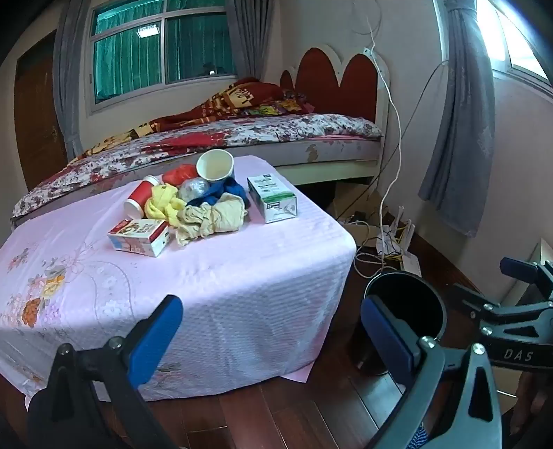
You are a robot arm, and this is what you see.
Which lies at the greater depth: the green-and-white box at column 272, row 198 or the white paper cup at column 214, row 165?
The white paper cup.
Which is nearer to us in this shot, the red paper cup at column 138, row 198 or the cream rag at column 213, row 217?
The cream rag.
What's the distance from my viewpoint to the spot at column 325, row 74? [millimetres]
1205 mm.
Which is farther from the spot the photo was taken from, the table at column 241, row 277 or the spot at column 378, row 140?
The spot at column 378, row 140.
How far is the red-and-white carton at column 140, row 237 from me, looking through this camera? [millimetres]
266 mm.
